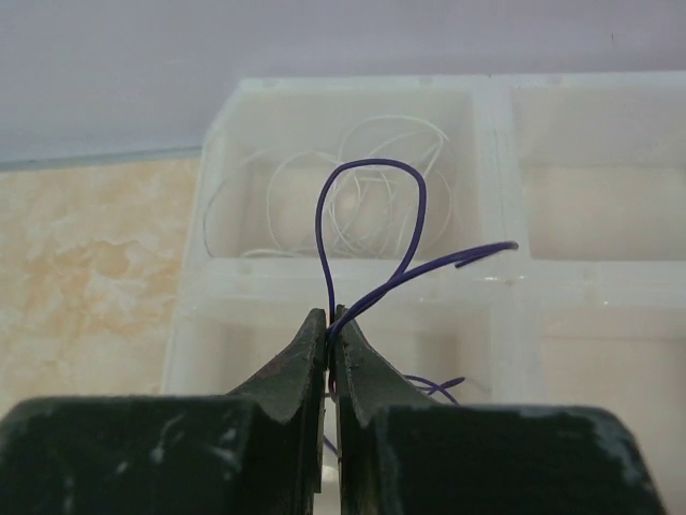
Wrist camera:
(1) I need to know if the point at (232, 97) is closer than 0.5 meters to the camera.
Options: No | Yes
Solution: Yes
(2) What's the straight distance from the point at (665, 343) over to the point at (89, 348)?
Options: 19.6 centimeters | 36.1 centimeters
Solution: 36.1 centimeters
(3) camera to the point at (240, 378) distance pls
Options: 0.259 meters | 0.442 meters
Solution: 0.259 meters
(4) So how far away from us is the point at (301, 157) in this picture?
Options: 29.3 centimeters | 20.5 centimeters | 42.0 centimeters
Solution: 29.3 centimeters
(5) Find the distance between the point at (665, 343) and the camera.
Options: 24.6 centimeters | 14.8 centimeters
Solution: 24.6 centimeters
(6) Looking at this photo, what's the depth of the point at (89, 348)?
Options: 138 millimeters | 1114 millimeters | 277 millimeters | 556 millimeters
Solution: 277 millimeters
